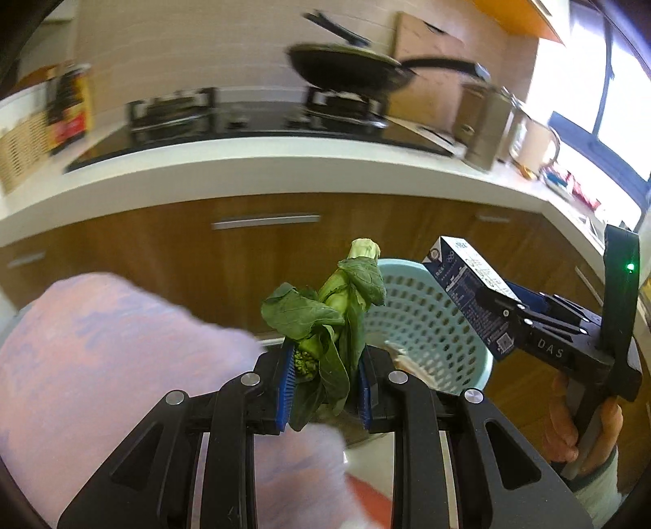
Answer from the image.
1. From where this photo was taken, how far away is point (413, 313), in centimeters?
That's 46.3 centimetres.
2. What's the camera's distance to the bin at (427, 325), in centimeters?
I'd estimate 45.0 centimetres.
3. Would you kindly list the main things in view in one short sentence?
I can see a leafy green vegetable, a basket with holes, a small box, two black grippers, a hand, a stove, a pan, a wooden board, drawers and a window.
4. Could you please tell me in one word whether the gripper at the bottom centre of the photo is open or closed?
Closed
5. What's the distance from my viewpoint to point (291, 447), in centimeters?
Roughly 15.4 centimetres.
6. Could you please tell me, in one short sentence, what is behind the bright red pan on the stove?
The pan on the stove is actually black rather than red, and a wooden board stands behind it.
7. Could you check which is nearer to the camera, point (374, 339) or point (211, 369)?
Point (211, 369), I think.
